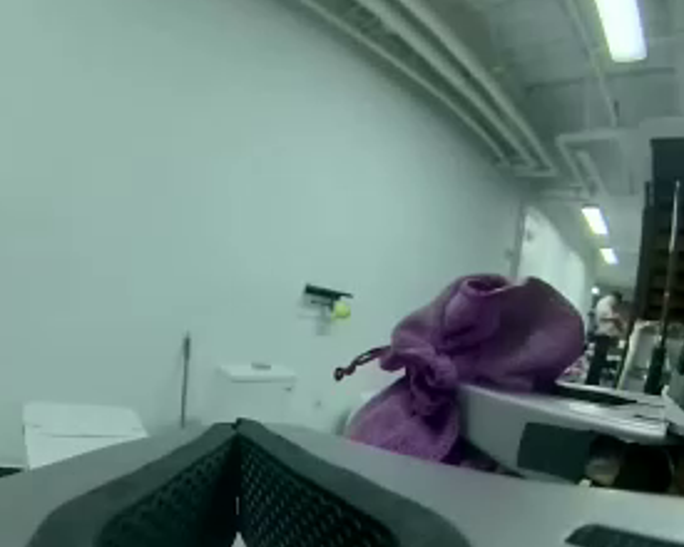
Input: How far does the camera sit from the spot at (165,108)?
A) 1.3 m
B) 0.7 m
C) 0.4 m
Output: A
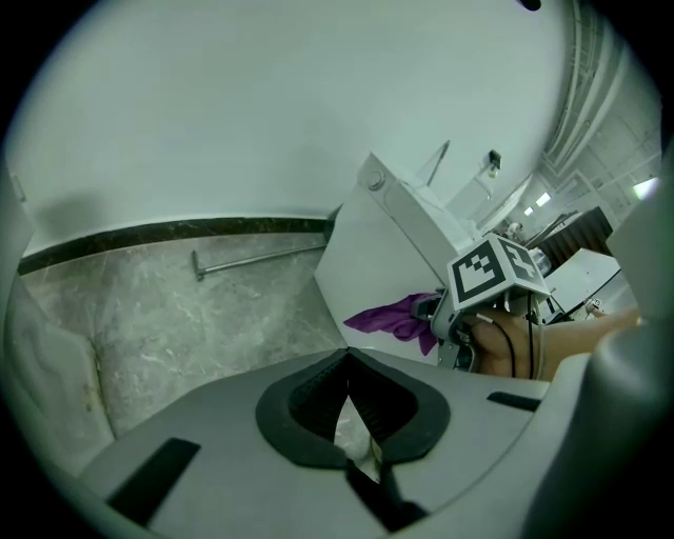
Input: How far does the camera sit from the spot at (213,211)?
A) 0.8 m
B) 1.4 m
C) 0.5 m
D) 0.3 m
Output: C
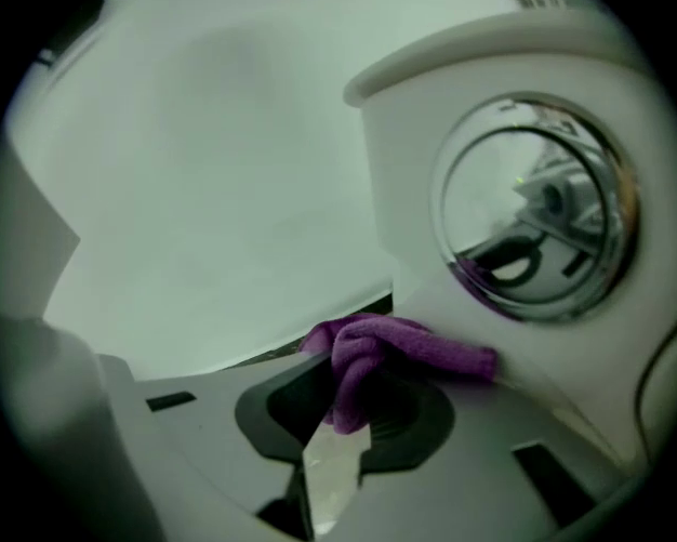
Input: How far does the camera sit from the spot at (287,346)?
A) 0.4 m
B) 0.7 m
Output: A
